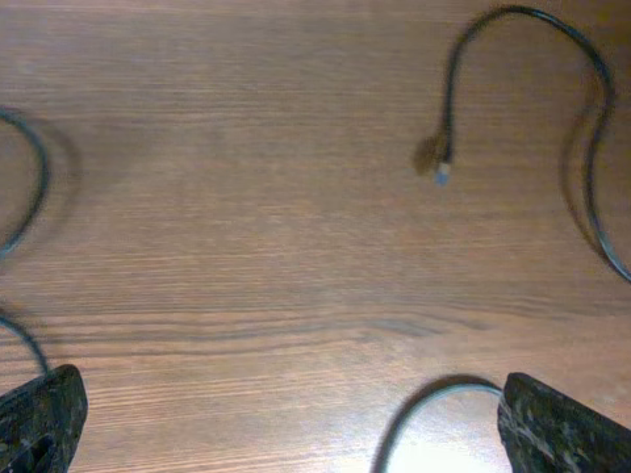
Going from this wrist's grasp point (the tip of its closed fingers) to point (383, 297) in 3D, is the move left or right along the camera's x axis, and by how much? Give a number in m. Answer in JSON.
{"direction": "right", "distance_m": 0.055}

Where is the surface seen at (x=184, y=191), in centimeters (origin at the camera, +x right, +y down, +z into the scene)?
(-9.7, -3.4, 31.3)

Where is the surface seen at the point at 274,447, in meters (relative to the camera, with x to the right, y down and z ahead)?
(-0.028, 0.141, 0.283)

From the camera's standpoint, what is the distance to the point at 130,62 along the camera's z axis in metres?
0.328

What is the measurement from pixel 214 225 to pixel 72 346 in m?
0.124

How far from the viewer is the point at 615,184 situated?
39.3 cm

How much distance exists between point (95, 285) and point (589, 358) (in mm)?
378

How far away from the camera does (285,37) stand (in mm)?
362

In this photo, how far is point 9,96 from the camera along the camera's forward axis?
0.303 m

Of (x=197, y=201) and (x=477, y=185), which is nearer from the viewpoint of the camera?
(x=197, y=201)

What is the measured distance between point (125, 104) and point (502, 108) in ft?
1.055

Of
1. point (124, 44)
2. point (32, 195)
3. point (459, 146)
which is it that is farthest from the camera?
point (459, 146)

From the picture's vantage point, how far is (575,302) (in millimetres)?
355

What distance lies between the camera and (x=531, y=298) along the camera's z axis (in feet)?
1.143

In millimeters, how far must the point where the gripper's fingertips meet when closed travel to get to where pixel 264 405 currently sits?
212

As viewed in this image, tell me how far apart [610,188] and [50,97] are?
1.554ft

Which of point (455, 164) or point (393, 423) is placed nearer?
point (393, 423)

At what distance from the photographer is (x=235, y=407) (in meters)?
0.284

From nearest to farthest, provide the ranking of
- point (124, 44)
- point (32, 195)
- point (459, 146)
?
point (32, 195)
point (124, 44)
point (459, 146)

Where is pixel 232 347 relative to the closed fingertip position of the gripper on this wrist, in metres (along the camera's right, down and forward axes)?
(-0.053, 0.042, 0.198)

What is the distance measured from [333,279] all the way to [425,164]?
0.126m

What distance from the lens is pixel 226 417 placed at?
28.2cm

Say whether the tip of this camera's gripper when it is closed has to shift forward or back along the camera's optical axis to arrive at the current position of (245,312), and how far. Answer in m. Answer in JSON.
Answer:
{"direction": "forward", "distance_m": 0.206}

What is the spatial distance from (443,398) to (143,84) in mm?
329

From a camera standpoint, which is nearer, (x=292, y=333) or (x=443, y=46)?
(x=292, y=333)

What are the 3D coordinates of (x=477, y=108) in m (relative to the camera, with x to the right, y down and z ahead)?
(0.143, -0.114, 0.383)

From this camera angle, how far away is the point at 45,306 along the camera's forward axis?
10.81 inches
